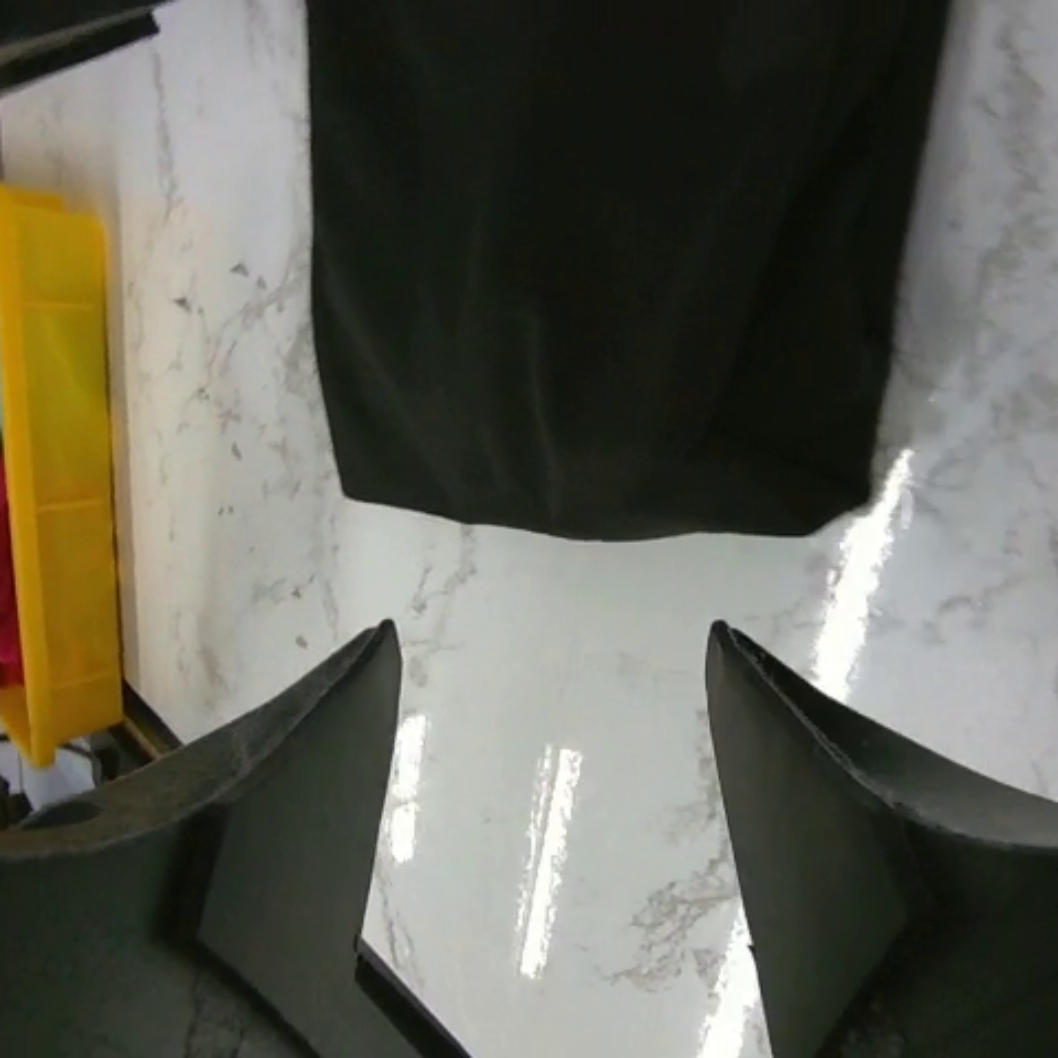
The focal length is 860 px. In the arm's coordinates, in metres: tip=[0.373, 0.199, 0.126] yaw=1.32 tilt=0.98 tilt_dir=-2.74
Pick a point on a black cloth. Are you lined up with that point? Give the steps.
Black cloth: pixel (613, 221)
Spot straight below the gripper: (833, 563)
Gap right in the picture: about -0.048 m
Gap up in the picture: about 0.090 m
Picture right, in the arm's axes = (cos(yaw), sin(yaw)) = (cos(1.32), sin(1.32)) = (0.248, 0.969)
Picture up, in the arm's axes = (-sin(yaw), cos(yaw)) = (-0.969, 0.248)
Move = gap right * picture right + gap up * picture up = -0.048 * (0.248, 0.969) + 0.090 * (-0.969, 0.248) = (-0.099, -0.024) m
Target = tip + move = (0.373, 0.199) + (-0.099, -0.024) = (0.274, 0.175) m
Distance to move = sqrt((-0.099)^2 + (-0.024)^2) = 0.102 m
Lined up (within 0.02 m)? 0.102 >= 0.02, so no
